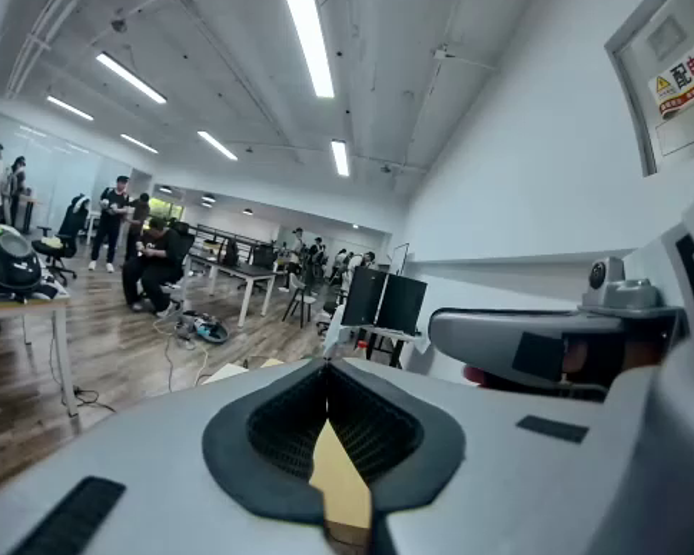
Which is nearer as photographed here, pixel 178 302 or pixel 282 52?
pixel 282 52

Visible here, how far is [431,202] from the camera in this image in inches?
111.78

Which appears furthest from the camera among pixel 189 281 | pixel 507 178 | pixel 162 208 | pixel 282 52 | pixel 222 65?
pixel 162 208

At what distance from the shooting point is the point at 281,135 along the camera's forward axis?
11.862ft

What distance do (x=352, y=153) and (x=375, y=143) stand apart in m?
0.566

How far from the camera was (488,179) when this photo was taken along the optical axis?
4.391 feet

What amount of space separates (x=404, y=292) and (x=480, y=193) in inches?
39.38

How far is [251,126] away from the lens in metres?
3.664

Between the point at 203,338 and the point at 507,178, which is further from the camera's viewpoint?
the point at 203,338

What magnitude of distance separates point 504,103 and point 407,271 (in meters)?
2.927

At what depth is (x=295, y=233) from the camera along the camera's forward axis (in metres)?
5.340

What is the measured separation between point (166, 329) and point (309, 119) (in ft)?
12.303

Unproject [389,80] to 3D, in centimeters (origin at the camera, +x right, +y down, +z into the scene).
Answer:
(55.0, -220.9, 187.6)

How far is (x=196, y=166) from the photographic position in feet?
15.420

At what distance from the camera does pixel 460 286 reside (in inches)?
70.78

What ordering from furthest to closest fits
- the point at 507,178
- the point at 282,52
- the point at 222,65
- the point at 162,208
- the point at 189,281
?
the point at 162,208
the point at 189,281
the point at 222,65
the point at 282,52
the point at 507,178

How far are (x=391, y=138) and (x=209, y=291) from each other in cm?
417.1

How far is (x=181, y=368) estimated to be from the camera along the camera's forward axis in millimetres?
1486

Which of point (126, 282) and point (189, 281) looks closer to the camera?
point (126, 282)

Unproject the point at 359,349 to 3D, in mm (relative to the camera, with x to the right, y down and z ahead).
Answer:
(52, 282, 835)

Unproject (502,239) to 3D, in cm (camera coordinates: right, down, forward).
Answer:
(88.9, -19.3, 109.4)

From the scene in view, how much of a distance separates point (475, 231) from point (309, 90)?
2.847 meters

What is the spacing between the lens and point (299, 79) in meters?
2.147
